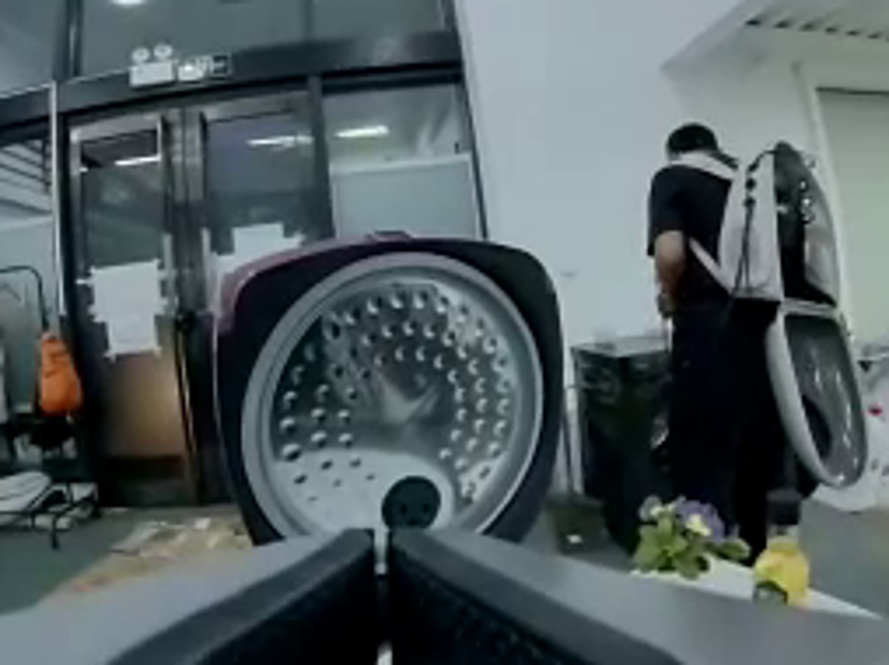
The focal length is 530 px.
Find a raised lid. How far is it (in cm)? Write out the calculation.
Pixel: (390, 383)
Edges: (385, 239), (391, 484)
Apparent span = sqrt((391 - 385)^2 + (484 - 239)^2) = 245 px
Actual span: about 17.2 cm
Depth = focal length * actual span / apparent span = 530 * 17.2 / 245 = 37.2 cm
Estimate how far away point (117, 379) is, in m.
2.975
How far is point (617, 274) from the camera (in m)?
2.735
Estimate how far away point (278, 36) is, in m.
3.095
